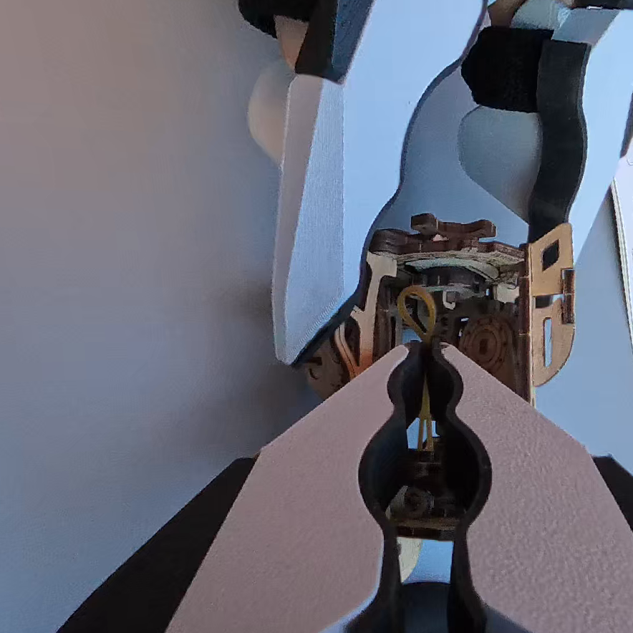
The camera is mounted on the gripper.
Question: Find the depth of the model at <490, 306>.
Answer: 15.9 centimeters

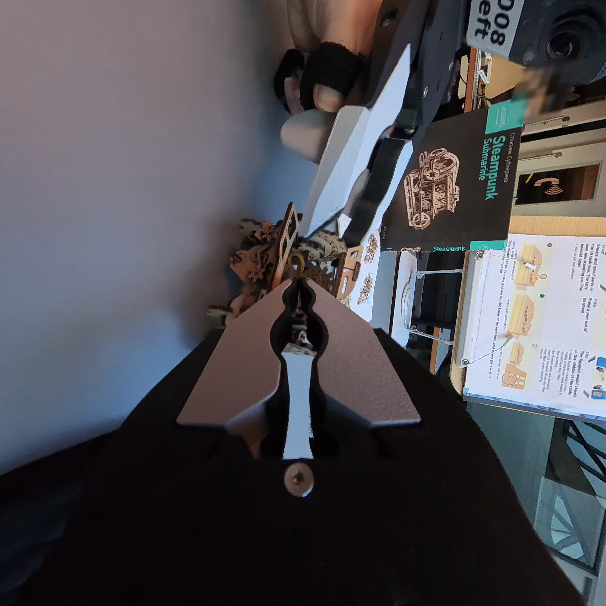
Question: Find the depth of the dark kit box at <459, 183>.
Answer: 36.5 centimeters

